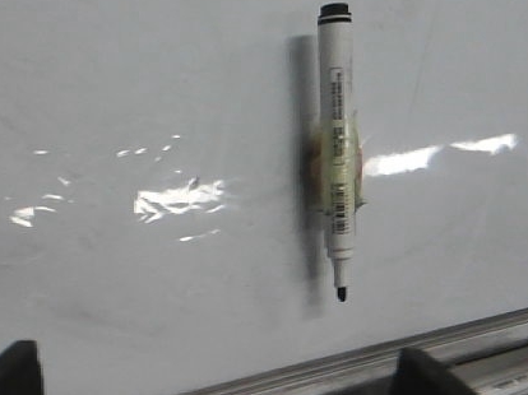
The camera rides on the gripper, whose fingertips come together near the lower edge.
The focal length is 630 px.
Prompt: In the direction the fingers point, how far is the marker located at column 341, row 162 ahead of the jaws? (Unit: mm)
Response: That'd be 170mm.

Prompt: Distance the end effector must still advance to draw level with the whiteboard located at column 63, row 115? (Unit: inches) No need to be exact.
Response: 6in ahead.

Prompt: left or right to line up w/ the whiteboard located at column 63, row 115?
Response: My answer: left.

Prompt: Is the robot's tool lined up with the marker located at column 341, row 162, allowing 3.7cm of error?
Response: nope

